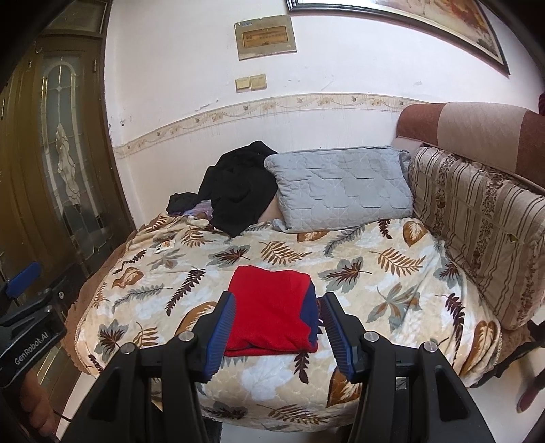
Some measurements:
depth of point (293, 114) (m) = 0.994
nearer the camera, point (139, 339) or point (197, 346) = point (197, 346)
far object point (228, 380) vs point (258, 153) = point (258, 153)
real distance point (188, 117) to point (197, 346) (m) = 1.337
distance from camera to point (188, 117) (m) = 1.033
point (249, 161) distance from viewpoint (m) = 1.016
